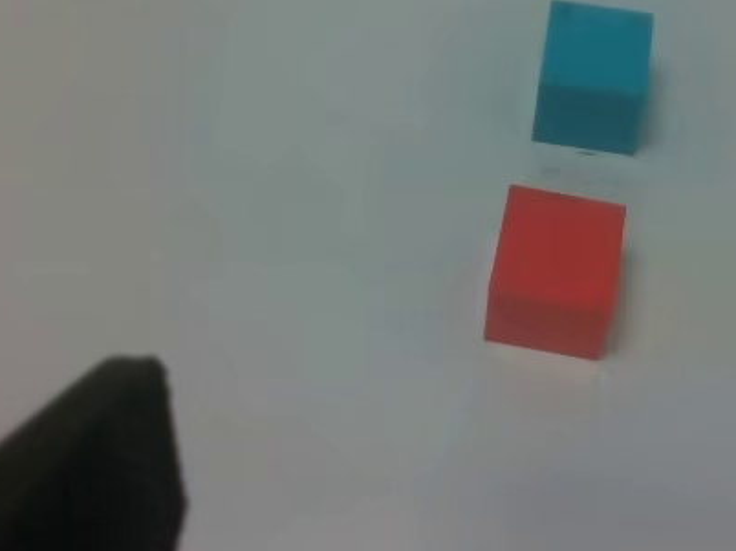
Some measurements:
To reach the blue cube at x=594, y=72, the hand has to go right.
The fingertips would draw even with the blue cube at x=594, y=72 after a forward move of 0.285 m.
